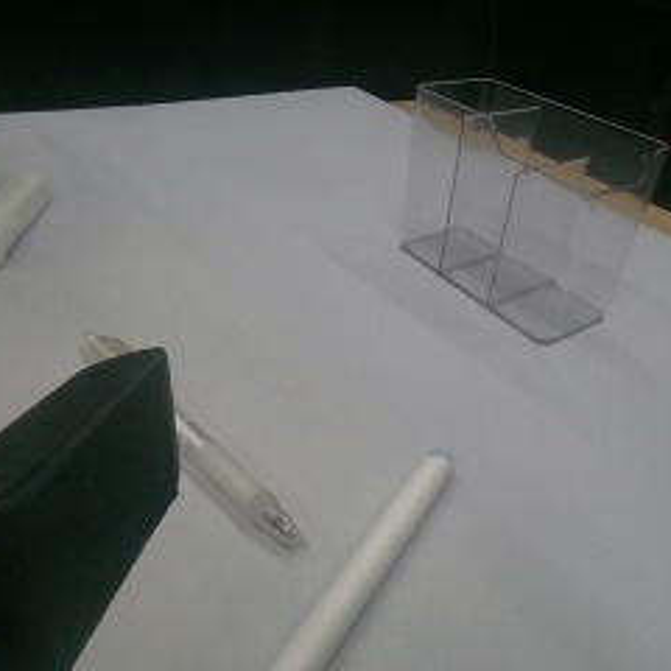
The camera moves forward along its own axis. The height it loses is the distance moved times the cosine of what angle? about 54°
